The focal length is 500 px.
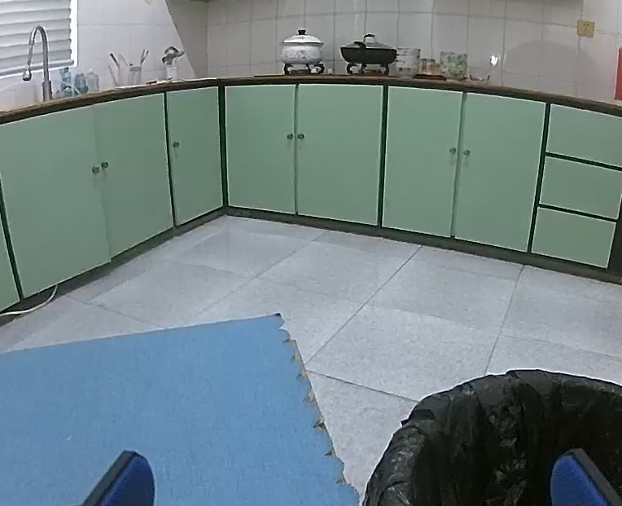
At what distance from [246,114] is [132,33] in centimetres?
90.9

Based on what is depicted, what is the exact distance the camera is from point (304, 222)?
267.3cm

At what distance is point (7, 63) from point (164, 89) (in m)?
0.825

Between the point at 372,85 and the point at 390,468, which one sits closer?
the point at 390,468

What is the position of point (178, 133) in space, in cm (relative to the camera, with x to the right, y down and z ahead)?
(-67.0, -61.4, 242.6)

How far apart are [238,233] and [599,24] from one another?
2.193 m

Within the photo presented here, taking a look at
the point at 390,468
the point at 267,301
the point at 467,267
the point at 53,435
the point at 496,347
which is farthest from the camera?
the point at 467,267

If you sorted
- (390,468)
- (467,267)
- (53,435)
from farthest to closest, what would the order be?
(467,267) > (53,435) > (390,468)

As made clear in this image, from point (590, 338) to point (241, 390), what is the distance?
4.893ft

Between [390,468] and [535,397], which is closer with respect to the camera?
[390,468]

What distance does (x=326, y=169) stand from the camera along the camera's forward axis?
8.197 feet

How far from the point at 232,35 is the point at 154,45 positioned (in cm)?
55.9

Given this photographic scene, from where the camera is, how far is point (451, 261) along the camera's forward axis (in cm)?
217.9

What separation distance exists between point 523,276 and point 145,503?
214.2 centimetres

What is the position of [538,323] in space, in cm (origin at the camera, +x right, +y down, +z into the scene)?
(80.6, 23.4, 163.2)

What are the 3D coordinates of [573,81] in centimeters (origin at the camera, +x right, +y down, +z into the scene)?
(132.7, -94.0, 224.0)

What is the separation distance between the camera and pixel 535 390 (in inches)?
17.26

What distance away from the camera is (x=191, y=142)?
253.2 cm

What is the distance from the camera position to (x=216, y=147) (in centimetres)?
272.3

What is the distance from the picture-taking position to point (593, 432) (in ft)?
1.401

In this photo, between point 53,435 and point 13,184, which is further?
point 13,184

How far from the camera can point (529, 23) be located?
2.261 meters

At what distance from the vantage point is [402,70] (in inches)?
90.33
